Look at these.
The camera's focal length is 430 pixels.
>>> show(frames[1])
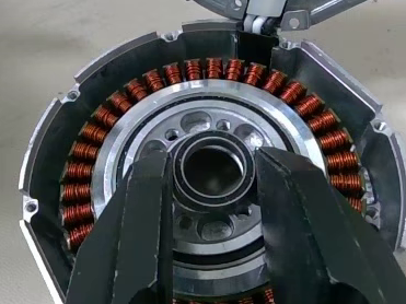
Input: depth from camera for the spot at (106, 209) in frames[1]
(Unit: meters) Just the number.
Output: 0.075
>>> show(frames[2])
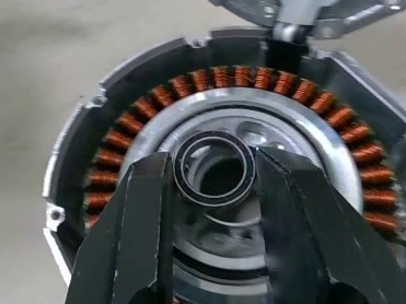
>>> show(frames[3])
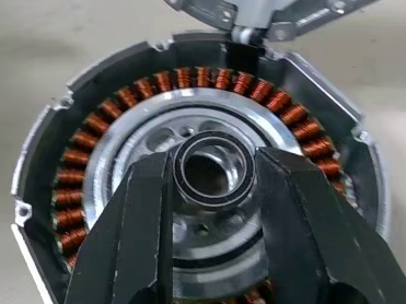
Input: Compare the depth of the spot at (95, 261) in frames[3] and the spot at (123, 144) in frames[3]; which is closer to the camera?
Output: spot at (95, 261) in frames[3]
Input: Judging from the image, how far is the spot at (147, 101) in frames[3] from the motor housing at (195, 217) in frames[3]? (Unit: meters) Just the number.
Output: 0.039
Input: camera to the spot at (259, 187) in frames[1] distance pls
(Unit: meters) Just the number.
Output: 0.099
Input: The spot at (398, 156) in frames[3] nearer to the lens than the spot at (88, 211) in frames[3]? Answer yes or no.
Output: no
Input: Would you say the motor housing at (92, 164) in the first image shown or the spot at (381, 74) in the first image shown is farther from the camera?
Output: spot at (381, 74) in the first image shown
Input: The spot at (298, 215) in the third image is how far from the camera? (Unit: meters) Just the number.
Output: 0.075
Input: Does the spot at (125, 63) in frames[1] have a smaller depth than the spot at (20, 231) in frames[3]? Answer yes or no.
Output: no
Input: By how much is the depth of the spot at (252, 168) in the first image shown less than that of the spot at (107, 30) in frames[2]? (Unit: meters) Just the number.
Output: 0.063
